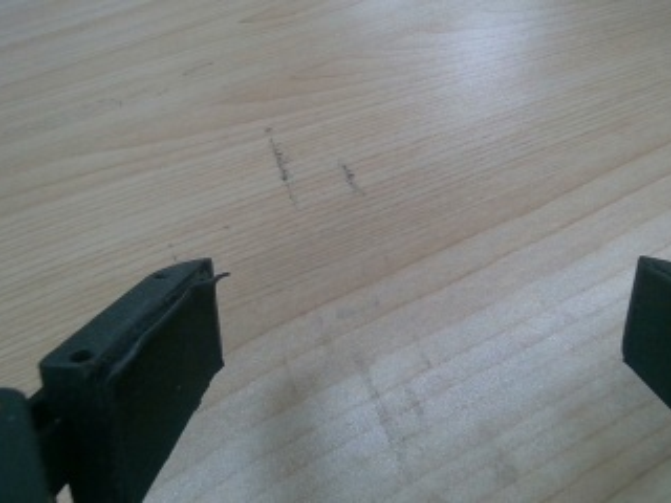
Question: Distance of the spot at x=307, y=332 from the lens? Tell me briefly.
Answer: From the viewpoint of this photo, the spot at x=307, y=332 is 5.1 in away.

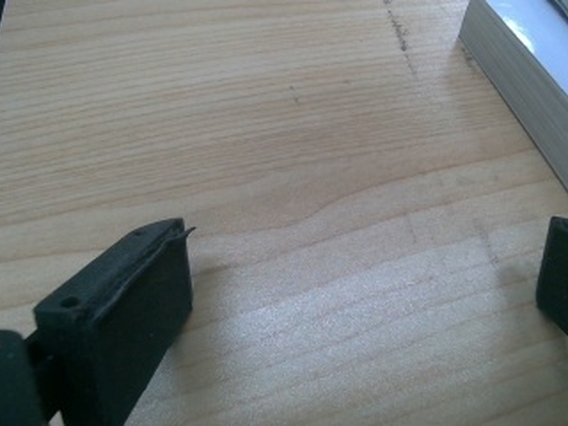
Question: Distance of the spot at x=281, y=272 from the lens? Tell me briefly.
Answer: From the viewpoint of this photo, the spot at x=281, y=272 is 4.1 in away.

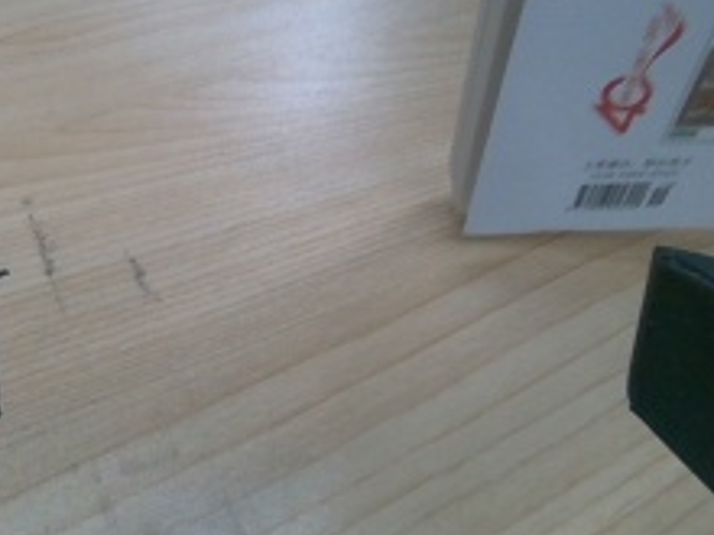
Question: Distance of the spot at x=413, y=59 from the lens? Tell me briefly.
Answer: From the viewpoint of this photo, the spot at x=413, y=59 is 10.1 in away.

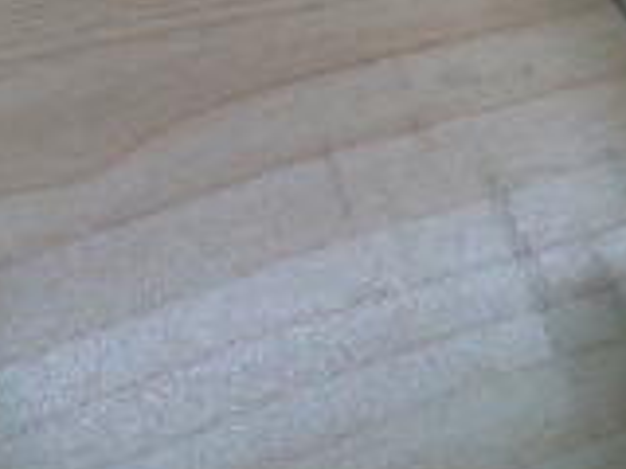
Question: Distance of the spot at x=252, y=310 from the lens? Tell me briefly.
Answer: From the viewpoint of this photo, the spot at x=252, y=310 is 4.0 in away.

